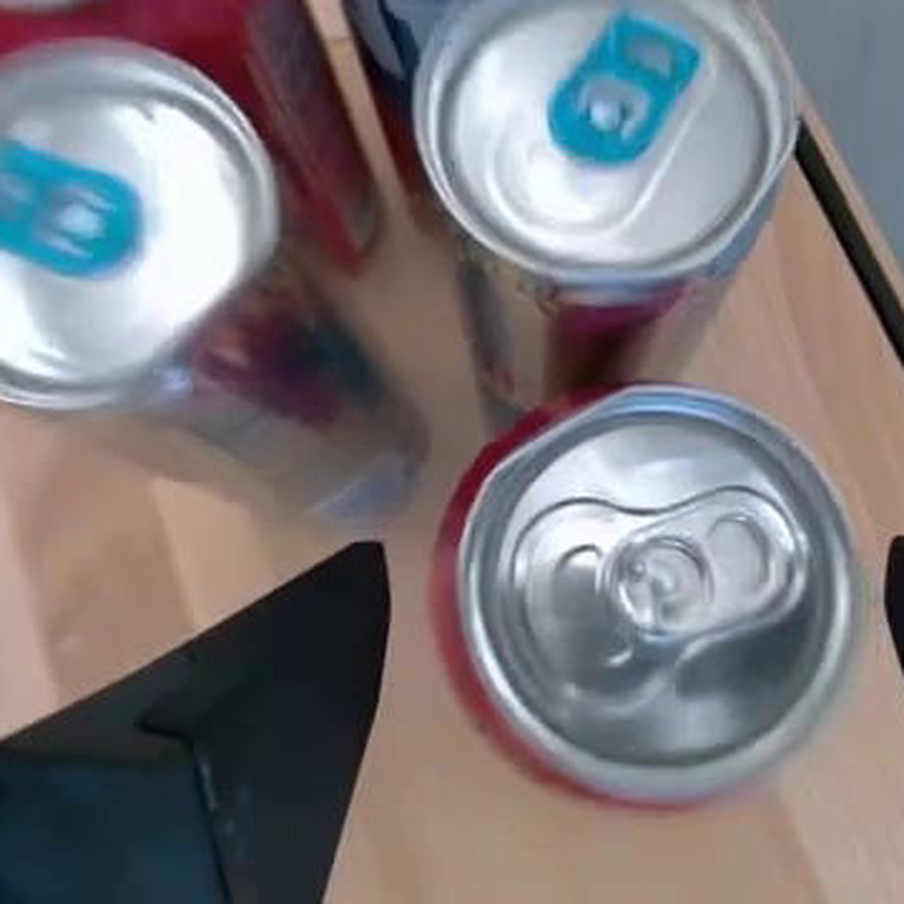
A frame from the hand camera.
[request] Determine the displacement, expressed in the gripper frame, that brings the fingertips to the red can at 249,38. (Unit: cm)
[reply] 6.7 centimetres to the left; 7.5 centimetres up; 7.1 centimetres forward.
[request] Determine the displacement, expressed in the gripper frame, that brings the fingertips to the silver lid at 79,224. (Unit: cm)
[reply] 7.1 centimetres to the left; 4.7 centimetres up; 1.0 centimetres forward.
